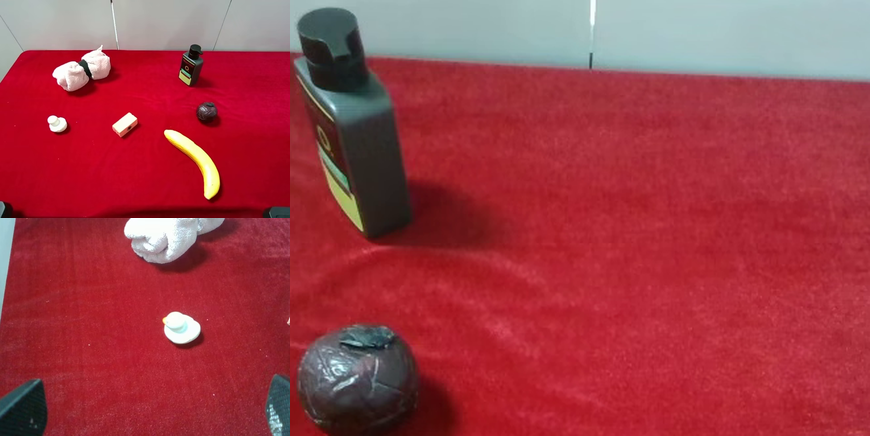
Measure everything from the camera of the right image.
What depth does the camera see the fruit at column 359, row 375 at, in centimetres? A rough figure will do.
38 centimetres.

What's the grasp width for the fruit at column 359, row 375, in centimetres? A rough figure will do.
6 centimetres.

